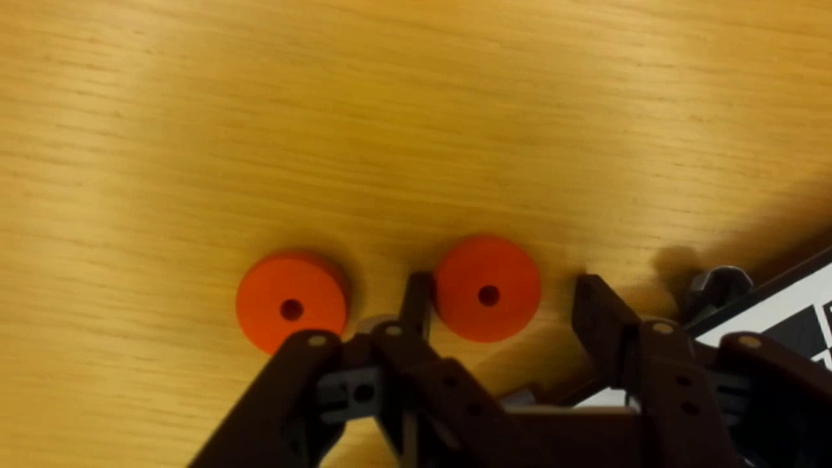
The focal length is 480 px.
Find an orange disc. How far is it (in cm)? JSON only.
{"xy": [486, 275], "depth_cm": 15.0}
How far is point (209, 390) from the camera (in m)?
0.170
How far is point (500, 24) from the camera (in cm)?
14.6
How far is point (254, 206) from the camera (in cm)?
15.5
